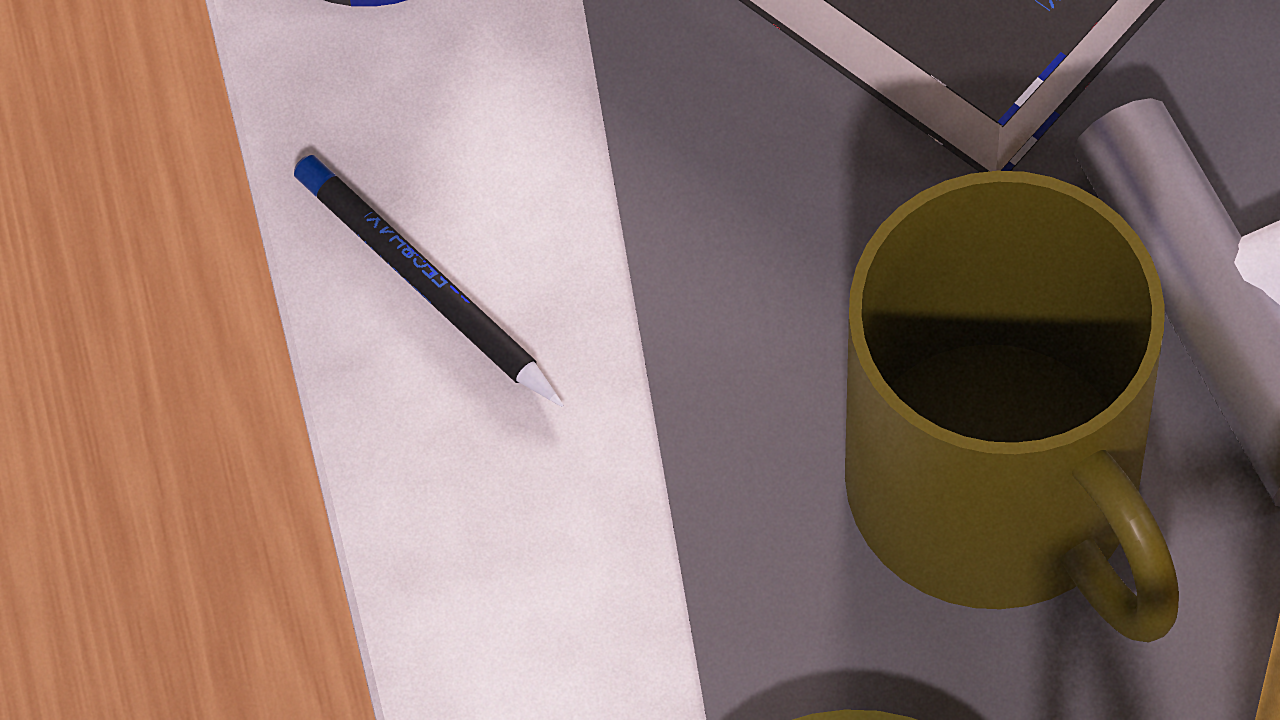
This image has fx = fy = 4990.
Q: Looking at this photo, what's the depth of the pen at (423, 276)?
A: Around 4.3ft
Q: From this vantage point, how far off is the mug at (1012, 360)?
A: Around 4.2ft
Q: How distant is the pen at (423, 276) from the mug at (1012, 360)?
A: Around 0.5ft
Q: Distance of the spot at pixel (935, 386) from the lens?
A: Around 4.2ft
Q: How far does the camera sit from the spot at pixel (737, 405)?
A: Around 4.2ft
